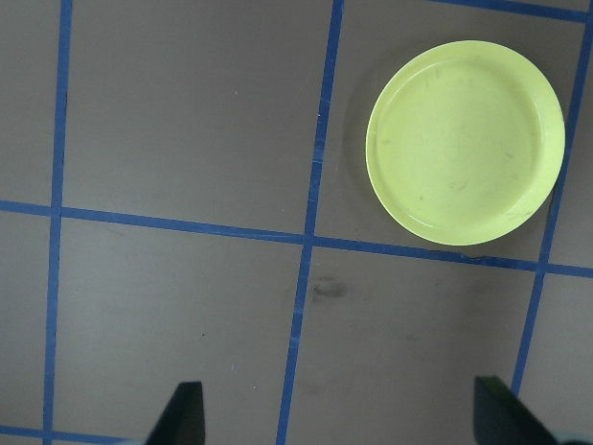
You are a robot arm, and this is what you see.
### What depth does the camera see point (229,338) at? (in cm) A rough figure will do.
About 46 centimeters.

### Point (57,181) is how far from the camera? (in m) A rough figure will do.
0.43 meters, roughly.

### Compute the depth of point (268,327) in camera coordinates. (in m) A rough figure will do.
That's 0.46 meters.

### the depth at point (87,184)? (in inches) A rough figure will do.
Point (87,184) sits about 17 inches away.

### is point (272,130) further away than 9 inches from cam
Yes.

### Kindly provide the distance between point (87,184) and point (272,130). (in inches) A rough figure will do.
That's roughly 7 inches.

